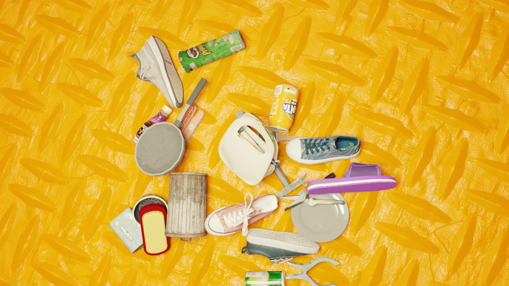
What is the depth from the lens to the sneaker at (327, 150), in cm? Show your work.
Edge pixels: (285, 151), (360, 147)
Actual size across the view ≈ 23.1 cm
Size in the image = √((360 − 285)² + (151 − 147)²) = 75 px
Focal length ≈ 360 px
Distance = focal length × actual size ÷ size in the image = 360 × 23.1 ÷ 75 = 110.9 cm
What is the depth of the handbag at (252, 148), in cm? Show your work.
Edge pixels: (228, 126), (274, 170)
Actual size across the view ≈ 19.4 cm
Size in the image = √((274 − 228)² + (170 − 126)²) = 64 px
Distance = focal length × actual size ÷ size in the image = 360 × 19.4 ÷ 64 = 109.1 cm
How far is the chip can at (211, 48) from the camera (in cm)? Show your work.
Edge pixels: (179, 63), (242, 37)
Actual size across the view ≈ 22.7 cm
Size in the image = √((242 − 179)² + (63 − 37)²) = 68 px
Distance = focal length × actual size ÷ size in the image = 360 × 22.7 ÷ 68 = 120.2 cm
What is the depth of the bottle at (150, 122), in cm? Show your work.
Edge pixels: (133, 142), (170, 107)
Actual size across the view ≈ 17.1 cm
Size in the image = √((170 − 133)² + (142 − 107)²) = 51 px
Distance = focal length × actual size ÷ size in the image = 360 × 17.1 ÷ 51 = 120.7 cm
